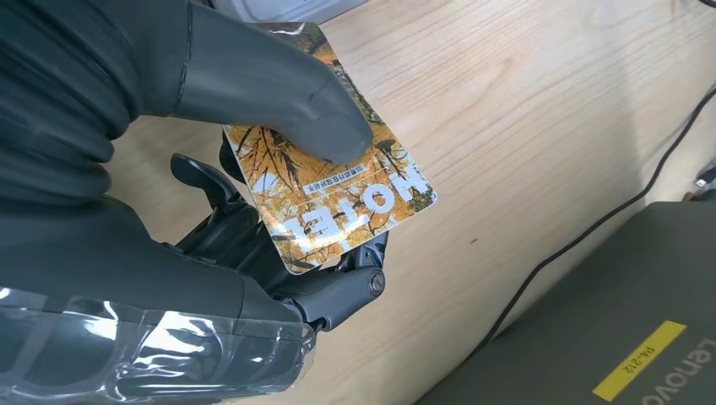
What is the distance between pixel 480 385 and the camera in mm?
289

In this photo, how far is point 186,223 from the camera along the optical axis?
8.17 inches

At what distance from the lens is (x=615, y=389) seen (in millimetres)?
234

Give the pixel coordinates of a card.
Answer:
(337, 190)

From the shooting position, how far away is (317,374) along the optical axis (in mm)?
262
